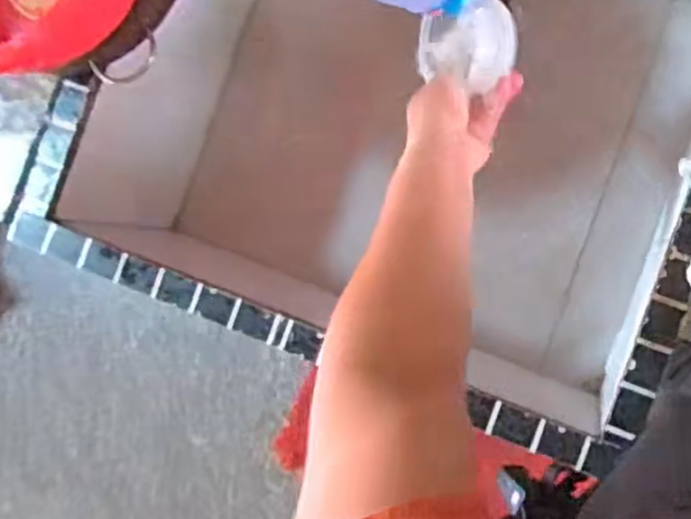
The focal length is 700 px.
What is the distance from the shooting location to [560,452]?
0.592 m

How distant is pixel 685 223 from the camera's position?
571mm

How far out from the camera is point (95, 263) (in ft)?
2.550

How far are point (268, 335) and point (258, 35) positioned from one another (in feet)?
1.477

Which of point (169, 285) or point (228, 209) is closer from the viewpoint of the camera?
point (169, 285)

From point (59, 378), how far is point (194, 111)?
930 mm

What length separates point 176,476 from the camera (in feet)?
5.281

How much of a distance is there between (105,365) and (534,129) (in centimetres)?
116.0

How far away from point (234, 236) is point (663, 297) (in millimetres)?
605

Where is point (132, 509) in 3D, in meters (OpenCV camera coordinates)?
(-0.417, 0.519, 1.620)

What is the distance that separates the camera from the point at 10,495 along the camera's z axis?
1644 millimetres

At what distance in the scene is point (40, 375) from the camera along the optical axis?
1683 millimetres

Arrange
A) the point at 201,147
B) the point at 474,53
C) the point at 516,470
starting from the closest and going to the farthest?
the point at 474,53 → the point at 516,470 → the point at 201,147

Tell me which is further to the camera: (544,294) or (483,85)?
(544,294)

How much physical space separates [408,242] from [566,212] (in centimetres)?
37.7

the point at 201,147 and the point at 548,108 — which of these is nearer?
the point at 548,108

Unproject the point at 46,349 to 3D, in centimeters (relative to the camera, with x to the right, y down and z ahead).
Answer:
(-60.2, 18.8, 168.5)

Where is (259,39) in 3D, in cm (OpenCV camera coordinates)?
(-10.1, -28.9, 96.4)

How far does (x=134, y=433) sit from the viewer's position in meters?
1.613

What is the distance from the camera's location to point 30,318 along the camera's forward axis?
5.537ft

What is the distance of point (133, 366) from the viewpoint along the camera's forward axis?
160.7cm

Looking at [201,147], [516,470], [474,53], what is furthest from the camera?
[201,147]

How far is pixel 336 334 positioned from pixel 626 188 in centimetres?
48.5
